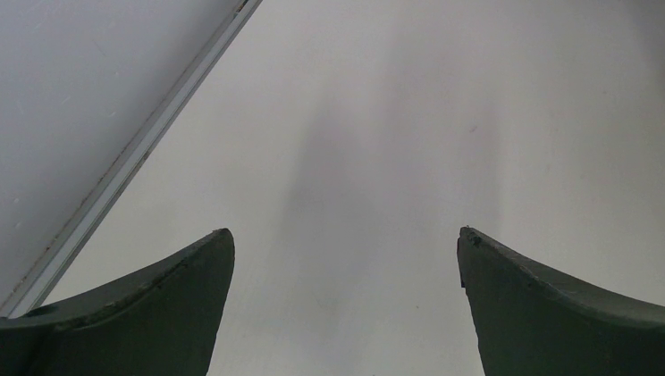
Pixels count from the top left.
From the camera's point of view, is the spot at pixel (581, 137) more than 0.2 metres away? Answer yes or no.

yes

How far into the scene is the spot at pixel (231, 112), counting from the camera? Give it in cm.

34 centimetres

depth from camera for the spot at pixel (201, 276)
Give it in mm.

115 millimetres

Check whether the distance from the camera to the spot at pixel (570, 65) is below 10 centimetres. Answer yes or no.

no

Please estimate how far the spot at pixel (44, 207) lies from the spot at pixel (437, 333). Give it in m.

0.31 metres

